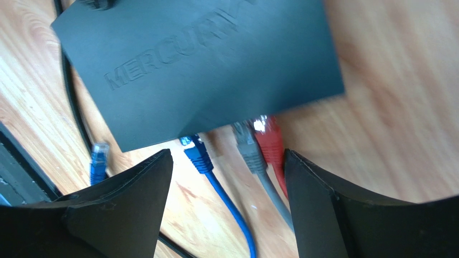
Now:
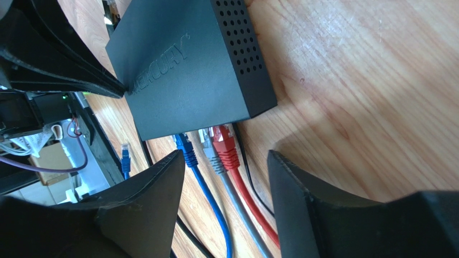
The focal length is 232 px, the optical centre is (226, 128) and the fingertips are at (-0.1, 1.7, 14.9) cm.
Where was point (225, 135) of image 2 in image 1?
[273, 125]
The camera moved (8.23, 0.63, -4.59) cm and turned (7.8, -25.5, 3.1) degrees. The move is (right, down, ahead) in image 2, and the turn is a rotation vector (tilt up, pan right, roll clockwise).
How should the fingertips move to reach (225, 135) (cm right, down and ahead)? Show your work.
In image 1: (273, 125)
Lens distortion: small
Without the rotation = (273, 125) rotated by (-7.8, 25.5, -3.1) degrees = (402, 154)
Disparity in x = 402 - 225 = 177 px
Pixels from centre = 402 - 226 = 176 px
Depth = (focal length * move right - pixels from centre * move ahead) / disparity = (232 * 8.23 - 176 * (-4.59)) / 177 = (1909.36 - (-807.84)) / 177 = 2717.2 / 177 = 15.4 cm
Right of the camera = (x - centre x) * depth / focal length = (225 - 226) * 15.4 / 232 = -0.1 cm
Down from the camera = (y - centre y) * depth / focal length = (135 - 128) * 15.4 / 232 = 0.5 cm
From the fingertips = (right, down, depth) - fingertips = (-0.1, 0.5, 15.4) - (-0.1, 1.7, 14.9) = (0.0, -1.2, 0.5) cm
Would the fingertips close on that exact spot? maybe
